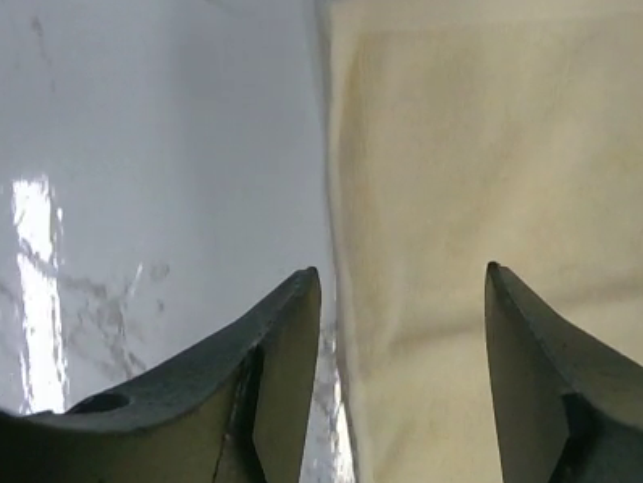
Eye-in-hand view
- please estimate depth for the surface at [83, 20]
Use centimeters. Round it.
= 19
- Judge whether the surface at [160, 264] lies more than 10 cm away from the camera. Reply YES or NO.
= YES.
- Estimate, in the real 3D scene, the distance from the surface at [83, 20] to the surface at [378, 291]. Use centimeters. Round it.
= 13
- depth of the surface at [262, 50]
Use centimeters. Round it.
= 21
